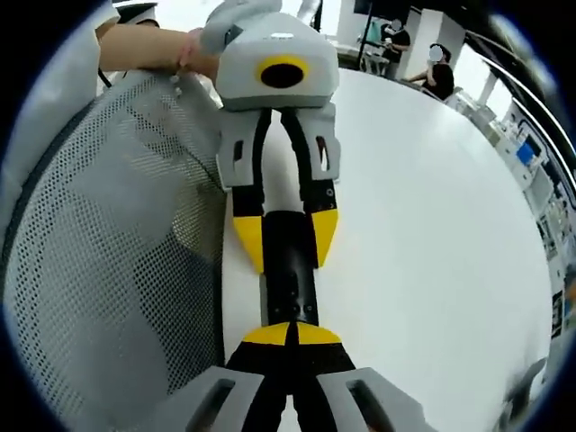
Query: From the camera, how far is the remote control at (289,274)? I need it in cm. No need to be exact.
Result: 15 centimeters
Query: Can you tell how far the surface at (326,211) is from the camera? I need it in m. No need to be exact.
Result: 0.14 meters
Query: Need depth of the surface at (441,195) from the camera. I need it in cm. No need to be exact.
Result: 22 centimeters
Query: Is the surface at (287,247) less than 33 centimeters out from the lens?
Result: yep
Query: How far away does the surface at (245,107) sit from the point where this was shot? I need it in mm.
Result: 108 millimeters
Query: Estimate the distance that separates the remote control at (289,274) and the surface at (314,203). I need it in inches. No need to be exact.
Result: 2 inches
